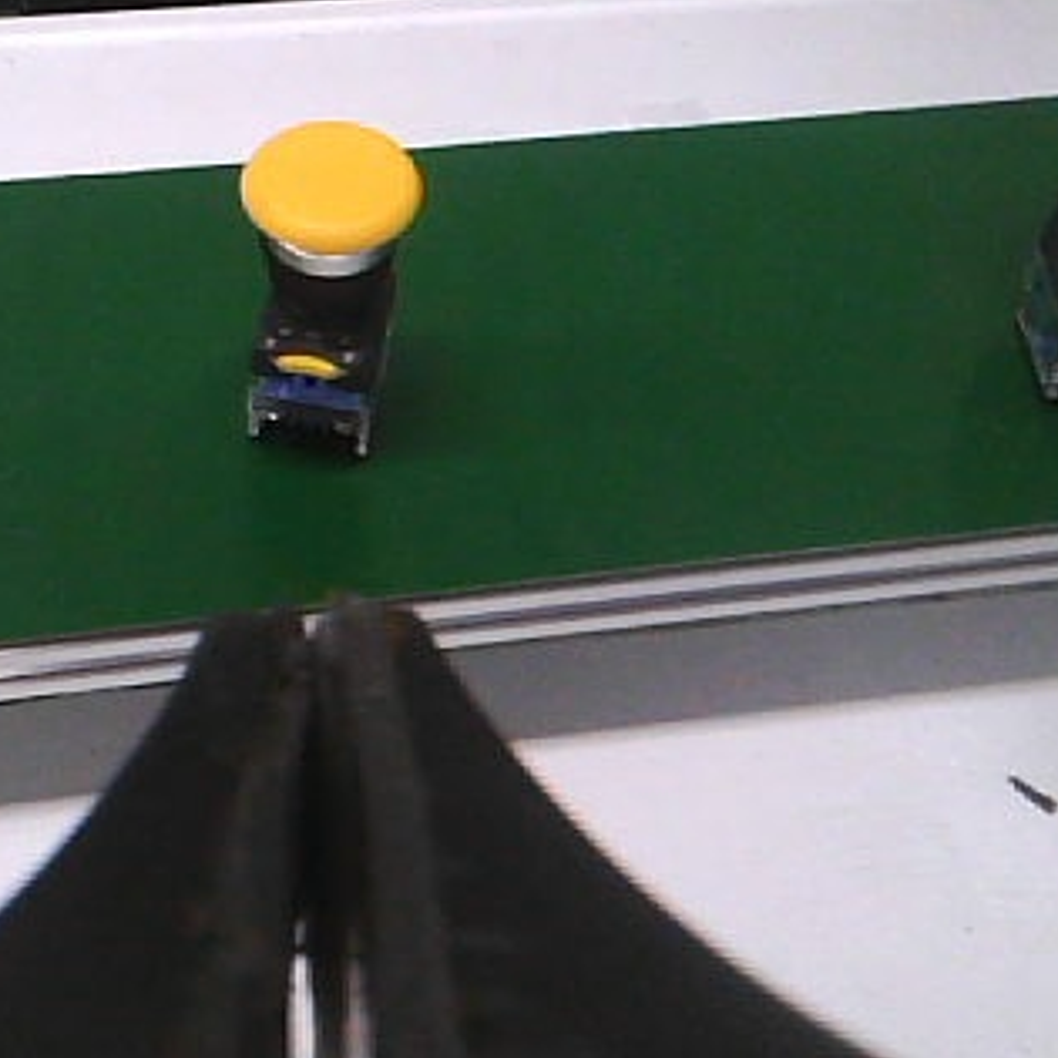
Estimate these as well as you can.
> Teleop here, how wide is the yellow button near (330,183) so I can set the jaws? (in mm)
36
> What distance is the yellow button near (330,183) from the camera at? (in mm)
335
